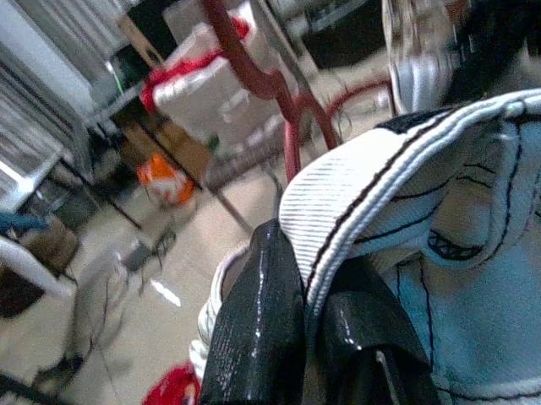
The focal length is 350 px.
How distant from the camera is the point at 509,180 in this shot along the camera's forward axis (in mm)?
75

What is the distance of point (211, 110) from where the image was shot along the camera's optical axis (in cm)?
98.8

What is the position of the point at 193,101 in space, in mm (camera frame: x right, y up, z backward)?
(-229, 287, -960)

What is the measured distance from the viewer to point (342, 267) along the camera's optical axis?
6.8cm

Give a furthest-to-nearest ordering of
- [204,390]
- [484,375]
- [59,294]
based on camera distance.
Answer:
1. [59,294]
2. [484,375]
3. [204,390]

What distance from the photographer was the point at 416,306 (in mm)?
108

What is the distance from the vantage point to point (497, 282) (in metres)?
0.096

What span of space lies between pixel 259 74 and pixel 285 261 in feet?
0.374

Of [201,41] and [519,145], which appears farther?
[201,41]

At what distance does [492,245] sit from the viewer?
0.299ft

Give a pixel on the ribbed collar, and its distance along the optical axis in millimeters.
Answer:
[372, 194], 61 millimeters

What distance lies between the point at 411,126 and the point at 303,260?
0.033m

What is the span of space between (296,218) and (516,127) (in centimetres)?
4.6

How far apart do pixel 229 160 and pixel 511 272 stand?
1.024 meters

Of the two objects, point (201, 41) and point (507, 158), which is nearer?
point (507, 158)

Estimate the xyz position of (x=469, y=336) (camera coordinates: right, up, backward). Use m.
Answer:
(0.058, -0.040, -0.100)

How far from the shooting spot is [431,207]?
0.072m

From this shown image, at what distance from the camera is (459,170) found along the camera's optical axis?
69 millimetres
